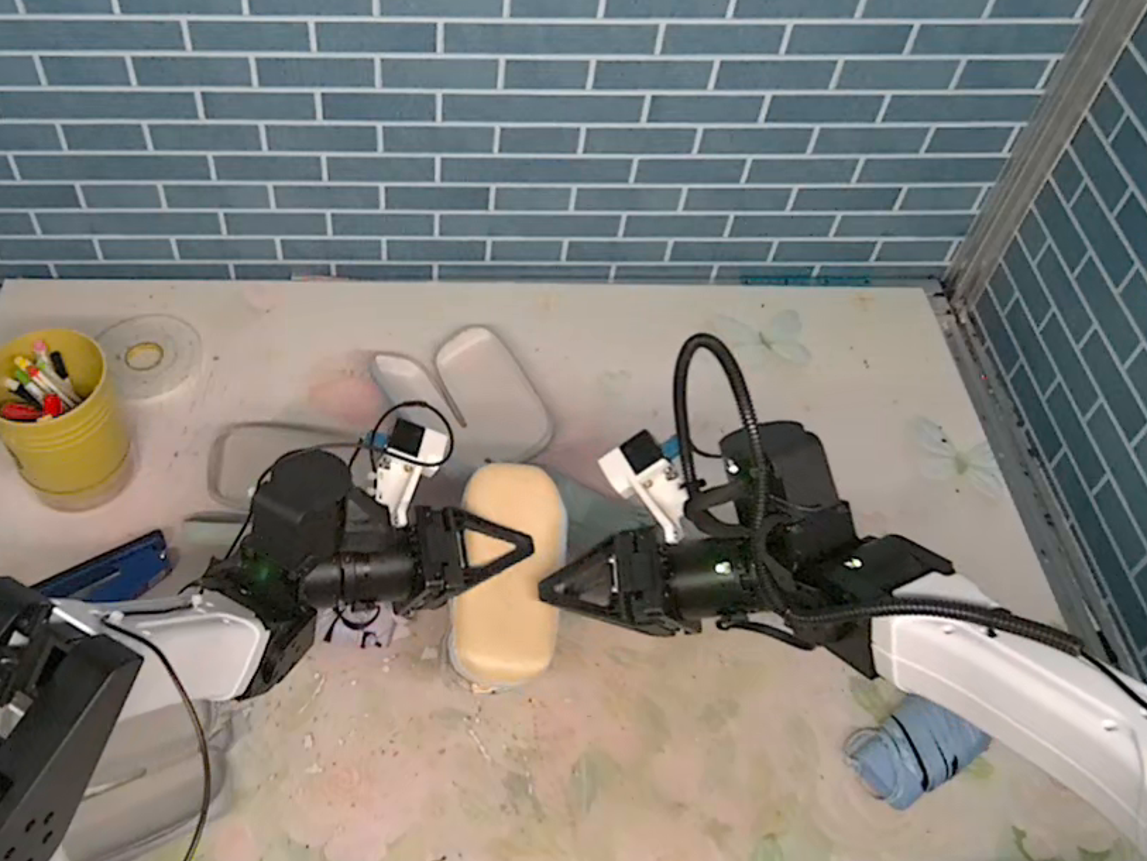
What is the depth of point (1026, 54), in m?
1.040
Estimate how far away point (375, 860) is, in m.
0.828
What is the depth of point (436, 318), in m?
1.216
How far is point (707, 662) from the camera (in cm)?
94.8
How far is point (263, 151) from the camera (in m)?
1.125
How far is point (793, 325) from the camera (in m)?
1.213
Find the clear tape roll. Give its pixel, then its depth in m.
(148, 357), 1.165 m
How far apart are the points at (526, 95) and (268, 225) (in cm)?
33.7
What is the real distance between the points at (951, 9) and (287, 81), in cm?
65.4
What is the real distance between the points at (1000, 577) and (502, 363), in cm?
53.6
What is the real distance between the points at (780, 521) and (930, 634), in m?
0.118
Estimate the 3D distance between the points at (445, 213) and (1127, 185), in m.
0.681
